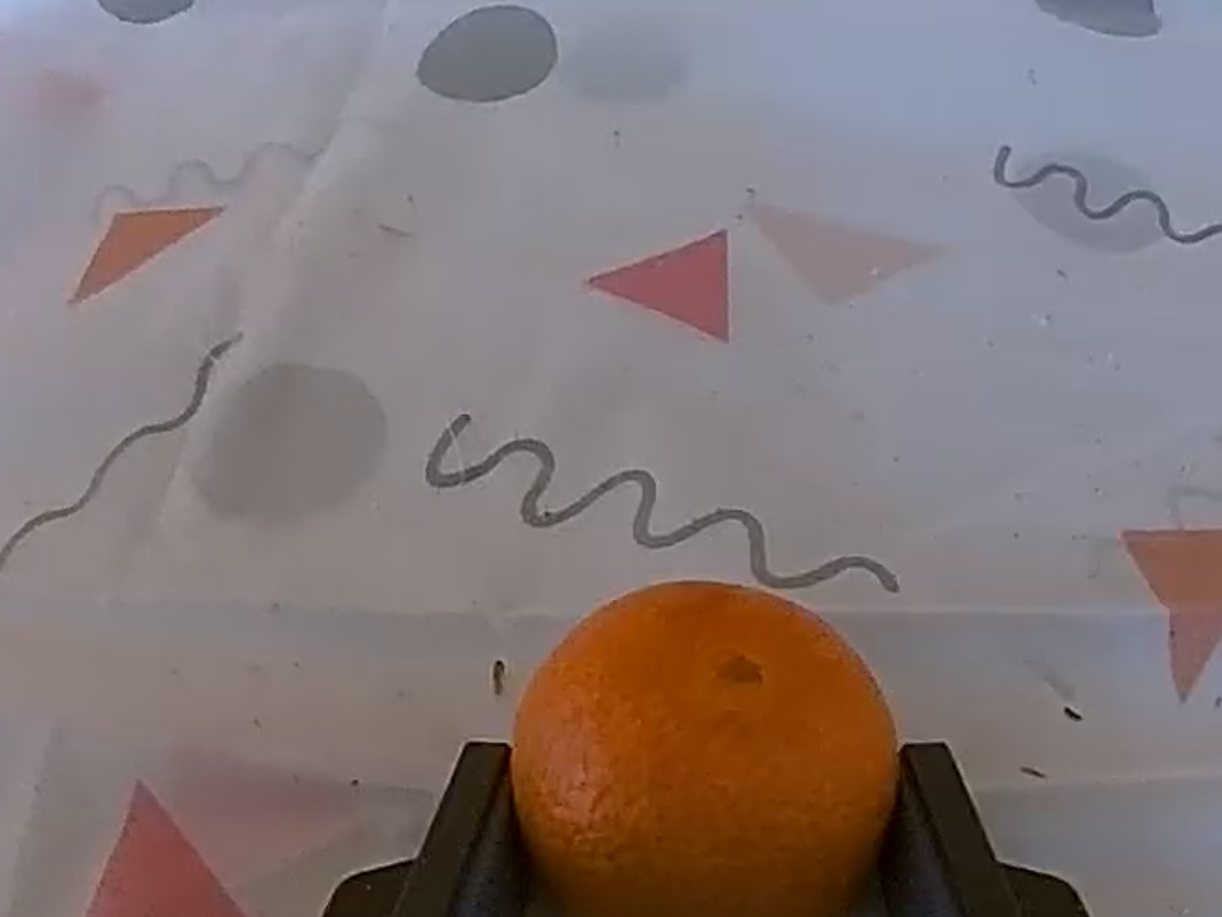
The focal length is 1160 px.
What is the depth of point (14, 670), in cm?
13.2
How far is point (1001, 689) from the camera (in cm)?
13.1
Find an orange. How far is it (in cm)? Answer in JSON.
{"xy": [701, 747], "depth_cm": 10.1}
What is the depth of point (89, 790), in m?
0.122
